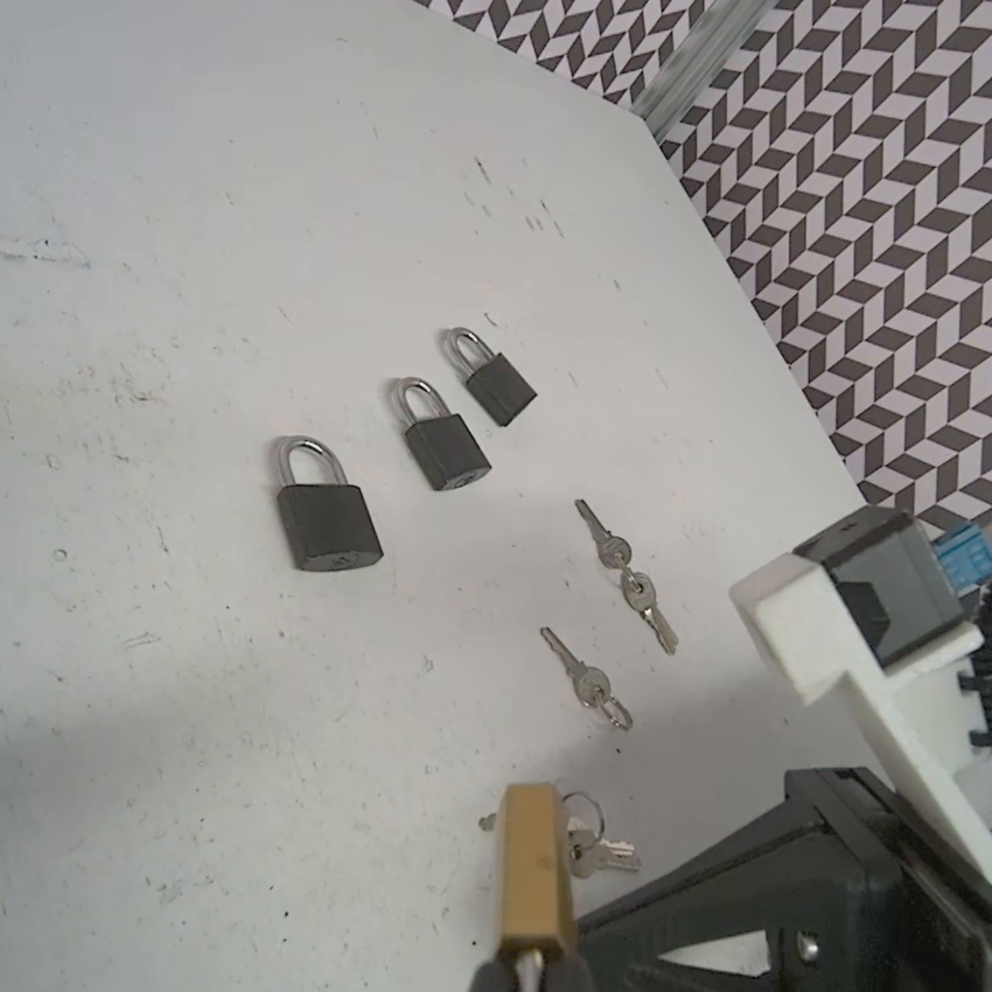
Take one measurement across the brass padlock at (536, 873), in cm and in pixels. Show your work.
True size ≈ 2.3 cm
Edge pixels: (536, 784), (536, 951)
Size in the image = 951 - 784 = 167 px
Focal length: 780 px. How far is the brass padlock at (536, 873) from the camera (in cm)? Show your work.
Distance = focal length · true size / size in the image = 780 · 2.3 / 167 = 10.7 cm
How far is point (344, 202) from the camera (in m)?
0.40
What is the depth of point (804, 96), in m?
0.72
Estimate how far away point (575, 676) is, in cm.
33.4
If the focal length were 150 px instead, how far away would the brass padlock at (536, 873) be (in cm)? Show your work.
Distance = focal length · true size / size in the image = 150 · 2.3 / 167 = 2.1 cm
